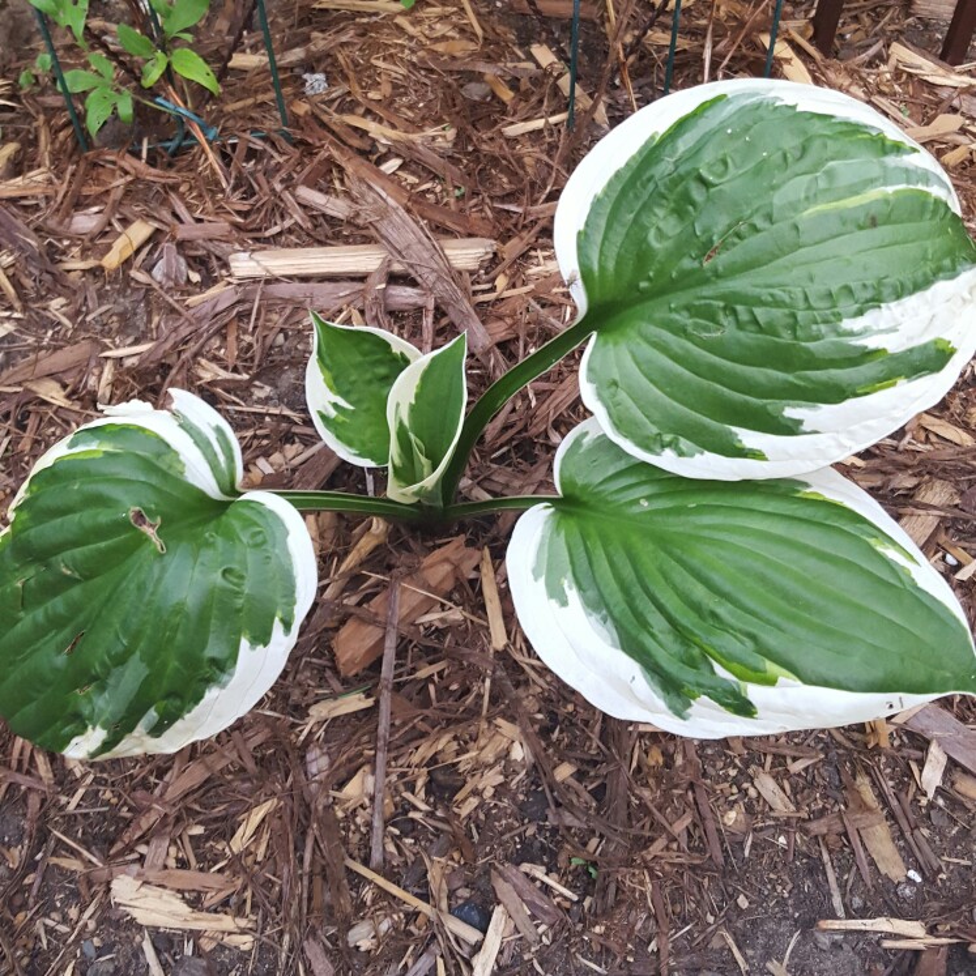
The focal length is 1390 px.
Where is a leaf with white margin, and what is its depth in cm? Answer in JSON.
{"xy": [426, 422], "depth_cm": 55.6}
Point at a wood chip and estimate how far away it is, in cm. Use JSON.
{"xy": [348, 259], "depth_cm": 68.4}
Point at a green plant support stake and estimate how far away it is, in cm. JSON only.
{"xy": [60, 80], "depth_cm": 69.1}
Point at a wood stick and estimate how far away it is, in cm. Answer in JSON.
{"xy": [383, 725], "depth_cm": 58.5}
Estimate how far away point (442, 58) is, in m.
0.753
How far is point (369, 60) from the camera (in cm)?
75.3
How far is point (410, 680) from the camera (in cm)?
59.7
